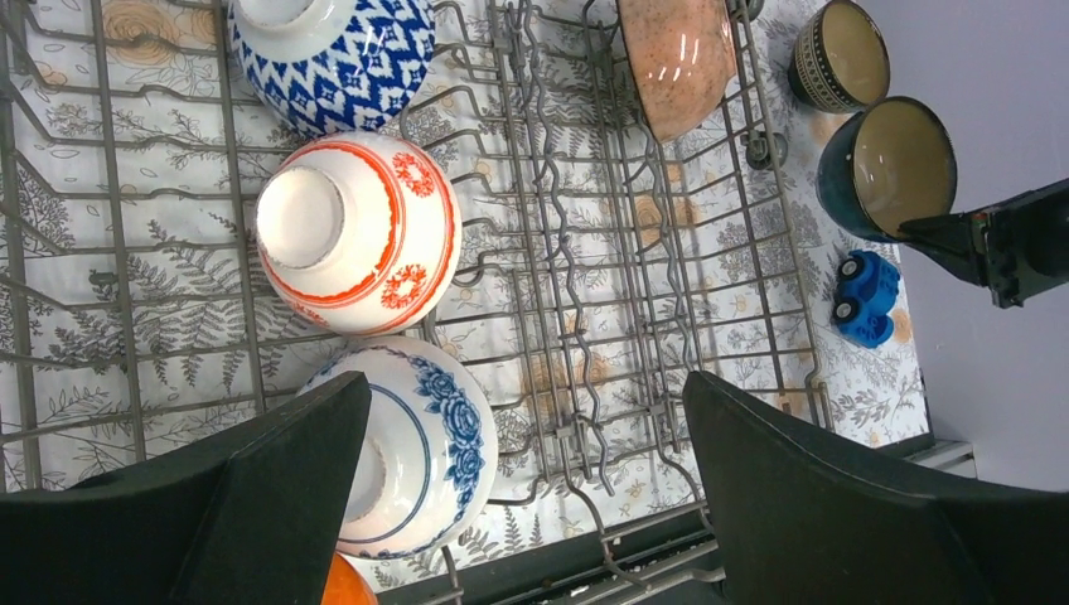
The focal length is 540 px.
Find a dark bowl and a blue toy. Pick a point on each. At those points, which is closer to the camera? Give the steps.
Dark bowl: pixel (889, 164), depth ≈ 47.5 cm
Blue toy: pixel (866, 276), depth ≈ 54.6 cm
Depths: 47.5 < 54.6
Answer: dark bowl
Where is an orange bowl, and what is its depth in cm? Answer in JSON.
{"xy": [347, 579], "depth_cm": 25.8}
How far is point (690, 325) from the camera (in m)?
0.46
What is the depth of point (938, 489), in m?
0.07
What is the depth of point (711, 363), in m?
0.47
